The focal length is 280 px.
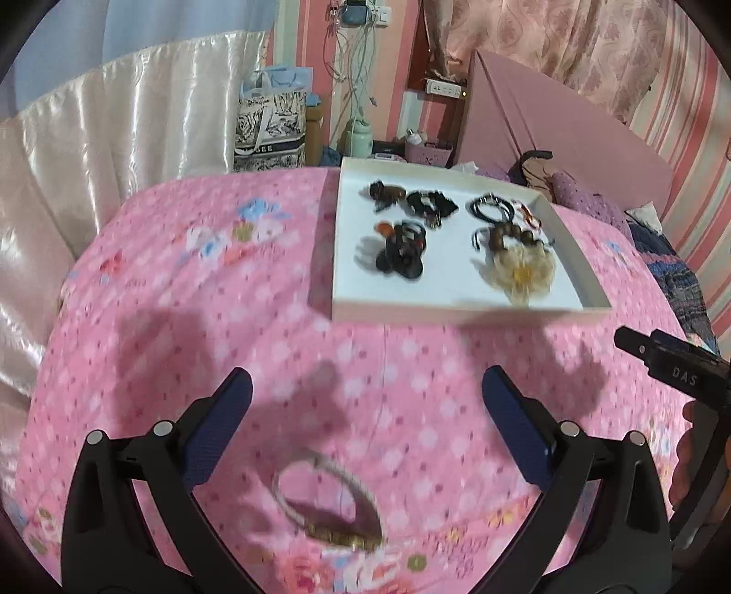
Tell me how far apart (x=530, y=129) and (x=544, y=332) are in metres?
1.134

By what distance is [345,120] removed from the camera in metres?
1.022

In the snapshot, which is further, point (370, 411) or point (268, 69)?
point (268, 69)

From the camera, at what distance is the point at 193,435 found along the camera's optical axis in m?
0.062

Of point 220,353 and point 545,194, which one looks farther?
point 545,194

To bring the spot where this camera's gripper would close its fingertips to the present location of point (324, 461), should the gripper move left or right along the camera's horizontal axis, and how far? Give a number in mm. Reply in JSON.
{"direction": "left", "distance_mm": 25}

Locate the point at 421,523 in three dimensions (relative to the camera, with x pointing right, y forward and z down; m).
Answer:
(0.038, 0.142, 0.158)

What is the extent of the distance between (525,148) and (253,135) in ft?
3.567

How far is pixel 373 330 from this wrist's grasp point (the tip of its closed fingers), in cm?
10.6

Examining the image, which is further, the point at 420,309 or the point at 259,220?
the point at 259,220

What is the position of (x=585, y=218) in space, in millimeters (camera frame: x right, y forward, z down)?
(454, 435, -152)

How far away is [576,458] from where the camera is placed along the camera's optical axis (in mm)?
49

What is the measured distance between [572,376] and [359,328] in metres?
0.226

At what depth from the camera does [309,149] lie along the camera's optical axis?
84.9cm

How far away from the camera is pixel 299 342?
22.0 centimetres

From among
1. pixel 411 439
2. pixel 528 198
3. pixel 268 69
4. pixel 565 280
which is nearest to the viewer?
pixel 411 439

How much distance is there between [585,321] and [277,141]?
78.6 centimetres

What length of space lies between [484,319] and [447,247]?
0.348 ft

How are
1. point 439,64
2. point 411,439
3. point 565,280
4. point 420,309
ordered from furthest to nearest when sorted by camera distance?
point 439,64, point 565,280, point 420,309, point 411,439

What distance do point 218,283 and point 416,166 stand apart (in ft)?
0.964

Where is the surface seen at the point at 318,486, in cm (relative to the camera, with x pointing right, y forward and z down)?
(-3.1, 15.4, 13.0)

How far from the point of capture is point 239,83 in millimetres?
443

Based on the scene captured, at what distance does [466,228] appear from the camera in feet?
1.107

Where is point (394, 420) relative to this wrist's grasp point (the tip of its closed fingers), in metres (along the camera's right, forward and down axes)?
(0.022, 0.060, 0.059)

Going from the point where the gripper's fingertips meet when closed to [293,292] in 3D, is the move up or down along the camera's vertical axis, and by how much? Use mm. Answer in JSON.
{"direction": "up", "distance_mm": 35}

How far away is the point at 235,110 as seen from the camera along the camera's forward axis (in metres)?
0.479

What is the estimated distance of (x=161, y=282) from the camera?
8.86 inches
